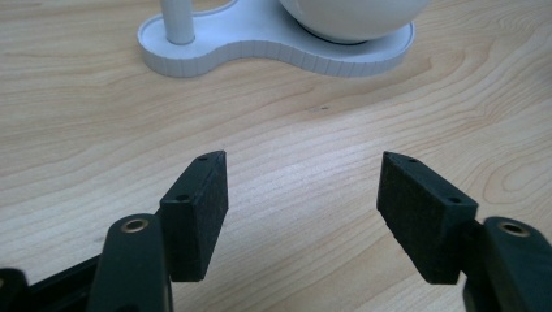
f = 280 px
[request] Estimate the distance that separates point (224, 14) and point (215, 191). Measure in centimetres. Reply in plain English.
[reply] Point (215, 191) lies at a distance from point (224, 14) of about 19.6 cm.
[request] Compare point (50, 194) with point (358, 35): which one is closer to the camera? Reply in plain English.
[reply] From the camera's viewpoint, the closer of point (50, 194) and point (358, 35) is point (50, 194).
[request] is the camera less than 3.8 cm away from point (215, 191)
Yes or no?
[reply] no
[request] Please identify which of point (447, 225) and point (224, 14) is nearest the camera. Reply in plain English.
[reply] Point (447, 225) and point (224, 14) differ in depth, and the closer of them is point (447, 225).
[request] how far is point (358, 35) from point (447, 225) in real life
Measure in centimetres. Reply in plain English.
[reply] The straight-line distance between point (447, 225) and point (358, 35) is 17.4 cm.
